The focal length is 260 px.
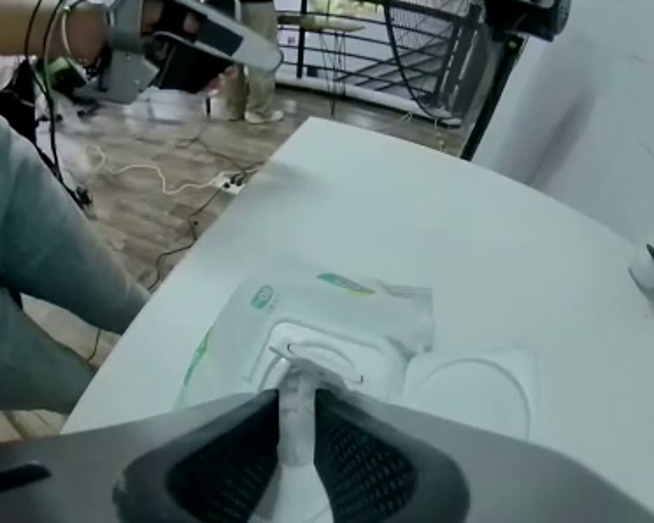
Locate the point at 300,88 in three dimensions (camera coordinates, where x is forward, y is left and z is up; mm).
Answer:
(2441, 243, 1781)

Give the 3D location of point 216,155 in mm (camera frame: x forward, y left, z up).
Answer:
(1560, 706, 694)

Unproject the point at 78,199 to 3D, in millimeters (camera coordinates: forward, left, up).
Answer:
(1150, 1443, 375)

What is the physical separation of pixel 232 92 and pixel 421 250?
7.029ft

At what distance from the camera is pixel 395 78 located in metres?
2.35

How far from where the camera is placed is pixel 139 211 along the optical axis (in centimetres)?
119.6

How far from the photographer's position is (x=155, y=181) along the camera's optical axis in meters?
1.35

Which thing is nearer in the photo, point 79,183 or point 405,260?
point 405,260

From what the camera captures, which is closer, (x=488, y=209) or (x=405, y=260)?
(x=405, y=260)

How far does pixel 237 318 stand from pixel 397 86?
295.5 centimetres

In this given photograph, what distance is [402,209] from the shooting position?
0.830 feet

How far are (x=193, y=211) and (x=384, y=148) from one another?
1.19m

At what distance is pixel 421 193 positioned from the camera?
0.27m

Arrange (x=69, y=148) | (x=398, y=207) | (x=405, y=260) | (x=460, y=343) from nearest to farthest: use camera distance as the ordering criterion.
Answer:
(x=460, y=343) < (x=405, y=260) < (x=398, y=207) < (x=69, y=148)

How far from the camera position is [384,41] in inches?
81.97

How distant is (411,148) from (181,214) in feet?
4.01

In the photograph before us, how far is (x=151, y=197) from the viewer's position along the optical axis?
1.27 meters

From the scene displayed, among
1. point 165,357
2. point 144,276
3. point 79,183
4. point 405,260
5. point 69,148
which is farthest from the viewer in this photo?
point 69,148

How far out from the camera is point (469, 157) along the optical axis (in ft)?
2.40

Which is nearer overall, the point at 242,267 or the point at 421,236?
the point at 242,267

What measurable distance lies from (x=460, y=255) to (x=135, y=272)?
3.959 feet

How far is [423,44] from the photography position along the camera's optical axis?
201.5 centimetres

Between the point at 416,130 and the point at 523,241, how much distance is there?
2.25 meters
